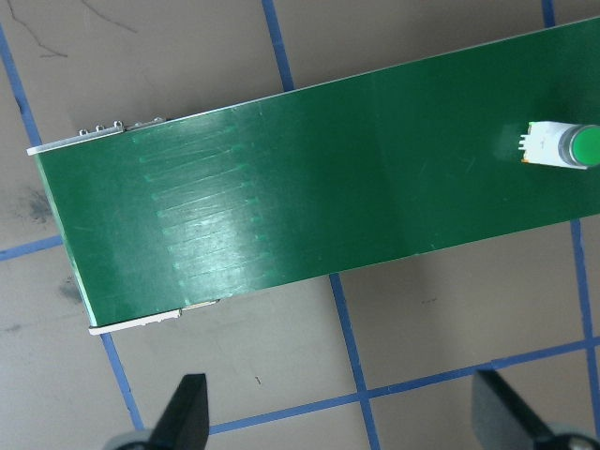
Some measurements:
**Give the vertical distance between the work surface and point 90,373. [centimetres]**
0.0

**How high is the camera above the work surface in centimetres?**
41.4

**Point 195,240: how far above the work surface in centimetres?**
6.8

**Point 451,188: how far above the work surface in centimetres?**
6.7

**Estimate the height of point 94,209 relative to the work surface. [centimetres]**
6.8

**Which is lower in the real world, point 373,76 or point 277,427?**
point 277,427

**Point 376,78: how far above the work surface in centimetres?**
6.7

